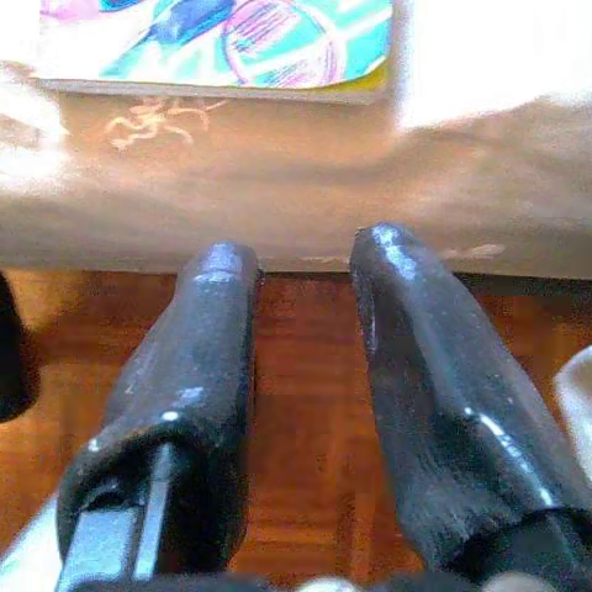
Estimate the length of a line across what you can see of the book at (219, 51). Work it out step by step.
Actual span ≈ 15.3 cm
Opposite edges: (38, 51), (387, 51)
Span in the image = 387 − 38 = 349 px
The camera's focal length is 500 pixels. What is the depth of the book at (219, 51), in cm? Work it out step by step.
Depth = focal length × actual span / span in the image = 500 × 15.3 / 349 = 21.9 cm
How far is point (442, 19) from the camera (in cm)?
21.4
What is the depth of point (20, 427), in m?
0.674
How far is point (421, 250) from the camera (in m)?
0.082
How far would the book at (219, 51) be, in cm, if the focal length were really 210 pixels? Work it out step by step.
Depth = focal length × actual span / span in the image = 210 × 15.3 / 349 = 9.2 cm
